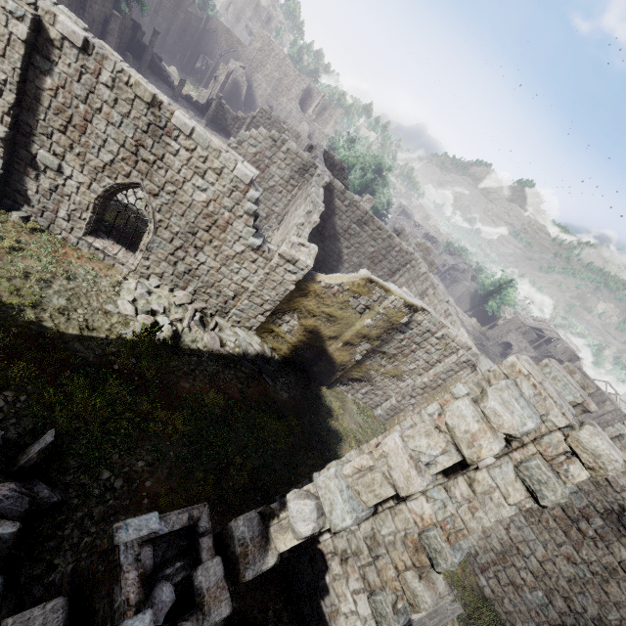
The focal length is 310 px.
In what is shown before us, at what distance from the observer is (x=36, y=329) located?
886 cm

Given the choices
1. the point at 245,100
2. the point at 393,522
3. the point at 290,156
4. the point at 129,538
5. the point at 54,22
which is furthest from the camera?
the point at 245,100

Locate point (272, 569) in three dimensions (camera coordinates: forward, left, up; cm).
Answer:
(841, 109, -690)

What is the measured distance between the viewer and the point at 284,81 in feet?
191

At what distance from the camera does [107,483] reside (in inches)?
293

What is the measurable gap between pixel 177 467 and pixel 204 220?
318 inches

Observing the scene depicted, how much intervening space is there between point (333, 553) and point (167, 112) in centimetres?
1299

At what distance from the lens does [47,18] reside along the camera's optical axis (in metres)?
8.27

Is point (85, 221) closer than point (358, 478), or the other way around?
point (358, 478)

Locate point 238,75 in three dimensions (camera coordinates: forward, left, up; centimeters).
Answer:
(4981, 1191, 3775)

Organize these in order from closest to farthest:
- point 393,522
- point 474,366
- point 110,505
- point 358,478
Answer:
1. point 358,478
2. point 393,522
3. point 110,505
4. point 474,366

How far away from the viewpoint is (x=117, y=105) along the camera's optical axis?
30.7ft

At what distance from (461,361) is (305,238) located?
935 centimetres

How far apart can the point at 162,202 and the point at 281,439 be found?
31.1 ft

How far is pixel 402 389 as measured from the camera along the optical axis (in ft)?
54.3

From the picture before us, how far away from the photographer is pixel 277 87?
58.8m

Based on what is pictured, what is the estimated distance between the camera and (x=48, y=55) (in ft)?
28.5

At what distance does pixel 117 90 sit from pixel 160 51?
5807 centimetres

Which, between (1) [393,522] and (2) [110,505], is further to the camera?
(2) [110,505]

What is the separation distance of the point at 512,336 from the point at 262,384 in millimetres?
60377

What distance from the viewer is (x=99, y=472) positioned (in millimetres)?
7520

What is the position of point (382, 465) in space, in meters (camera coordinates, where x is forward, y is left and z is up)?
(4.54, -1.01, -2.21)

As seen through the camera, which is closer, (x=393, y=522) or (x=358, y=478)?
(x=358, y=478)
